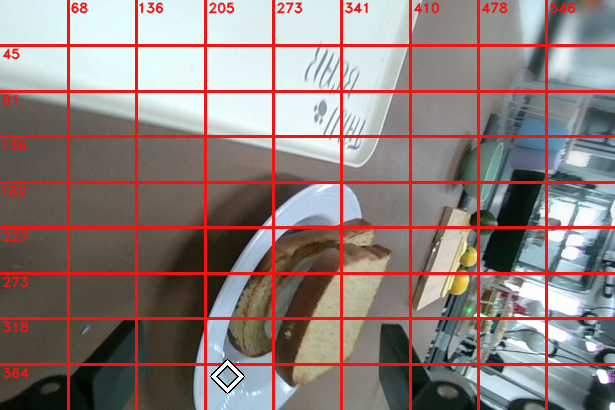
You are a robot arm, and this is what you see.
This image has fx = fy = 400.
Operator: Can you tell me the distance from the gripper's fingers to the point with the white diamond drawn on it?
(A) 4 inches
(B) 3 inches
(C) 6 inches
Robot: C
